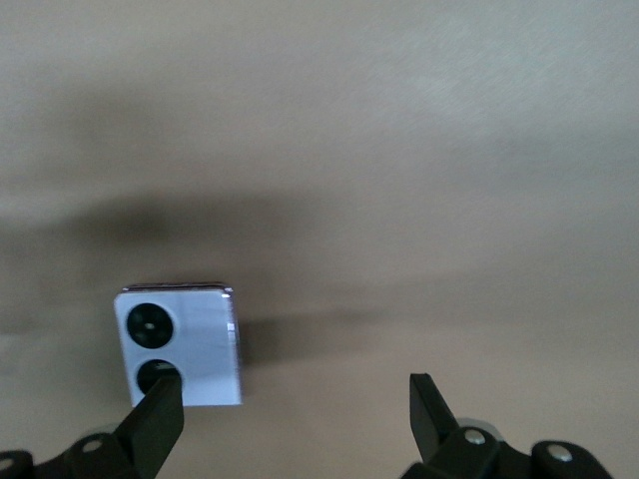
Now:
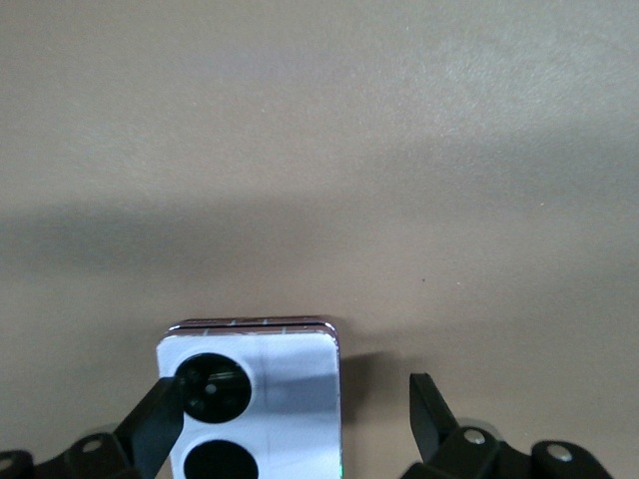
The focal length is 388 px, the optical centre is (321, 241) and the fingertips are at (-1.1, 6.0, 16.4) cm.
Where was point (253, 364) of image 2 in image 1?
[176, 310]
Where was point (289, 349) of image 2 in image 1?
[198, 301]
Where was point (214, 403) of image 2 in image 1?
[151, 335]
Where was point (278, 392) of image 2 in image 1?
[193, 329]
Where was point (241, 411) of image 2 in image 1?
[169, 341]
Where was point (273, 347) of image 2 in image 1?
[188, 300]
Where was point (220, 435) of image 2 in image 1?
[156, 356]
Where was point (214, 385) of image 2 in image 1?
[151, 324]
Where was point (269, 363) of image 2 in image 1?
[186, 310]
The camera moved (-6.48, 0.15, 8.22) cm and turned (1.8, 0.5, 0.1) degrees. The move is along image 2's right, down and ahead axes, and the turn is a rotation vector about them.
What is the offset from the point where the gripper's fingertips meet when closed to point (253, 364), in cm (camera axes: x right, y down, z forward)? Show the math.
Match in image 1: (176, 310)
Lens distortion: small
Without the rotation = (176, 310) rotated by (-1.8, -0.5, -0.1) degrees = (171, 323)
Shift in x = 171 − 253 = -82 px
Pixels from centre = 171 − 321 = -150 px
Depth = (focal length × move right − pixels from centre × move ahead) ÷ shift = (388 × (-6.48) − (-150) × 8.22) ÷ (-82) = (-2514.24 − (-1233)) ÷ (-82) = -1281.24 ÷ (-82) = 15.6 cm
Right of the camera = (x − centre x) × depth ÷ focal length = (253 − 321) × 15.6 ÷ 388 = -2.7 cm
Down from the camera = (y − centre y) × depth ÷ focal length = (364 − 241) × 15.6 ÷ 388 = 4.9 cm
Offset = (right, down, depth) − fingertips = (-2.7, 4.9, 15.6) − (-1.1, 6.0, 16.4) = (-1.6, -1.1, -0.8) cm
Would the fingertips close on that exact spot? maybe
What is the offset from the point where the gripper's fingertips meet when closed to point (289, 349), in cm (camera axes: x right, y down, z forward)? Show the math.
Match in image 1: (198, 301)
Lens distortion: small
Without the rotation = (198, 301) rotated by (-1.8, -0.5, -0.1) degrees = (194, 314)
Shift in x = 194 − 289 = -95 px
Pixels from centre = 194 − 321 = -127 px
Depth = (focal length × move right − pixels from centre × move ahead) ÷ shift = (388 × (-6.48) − (-127) × 8.22) ÷ (-95) = (-2514.24 − (-1043.94)) ÷ (-95) = -1470.3 ÷ (-95) = 15.5 cm
Right of the camera = (x − centre x) × depth ÷ focal length = (289 − 321) × 15.5 ÷ 388 = -1.3 cm
Down from the camera = (y − centre y) × depth ÷ focal length = (349 − 241) × 15.5 ÷ 388 = 4.3 cm
Offset = (right, down, depth) − fingertips = (-1.3, 4.3, 15.5) − (-1.1, 6.0, 16.4) = (-0.2, -1.7, -0.9) cm
Would the fingertips close on that exact spot? maybe
